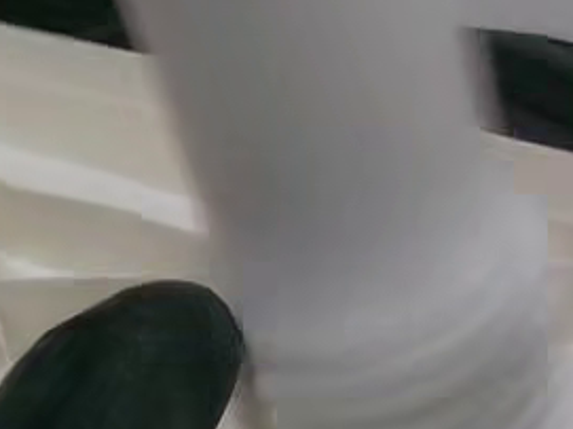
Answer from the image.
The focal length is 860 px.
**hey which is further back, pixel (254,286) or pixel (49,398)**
Pixel (254,286).

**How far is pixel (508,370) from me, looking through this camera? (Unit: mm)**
103 mm.

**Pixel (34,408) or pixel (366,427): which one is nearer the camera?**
Pixel (34,408).

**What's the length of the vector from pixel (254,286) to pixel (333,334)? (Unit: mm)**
10 mm.

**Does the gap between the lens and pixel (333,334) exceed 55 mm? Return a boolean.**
True

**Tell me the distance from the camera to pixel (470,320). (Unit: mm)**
97 mm.

